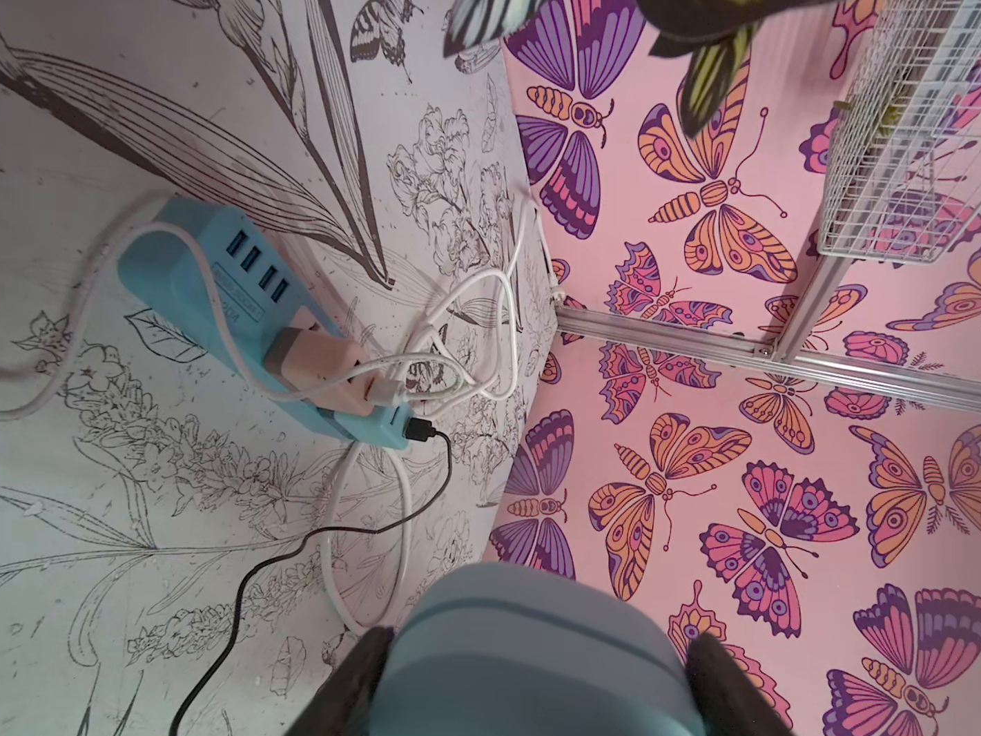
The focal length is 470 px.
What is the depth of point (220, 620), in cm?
28.3
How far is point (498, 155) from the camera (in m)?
0.515
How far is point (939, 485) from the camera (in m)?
0.668
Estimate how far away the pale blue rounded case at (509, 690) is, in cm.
8.0
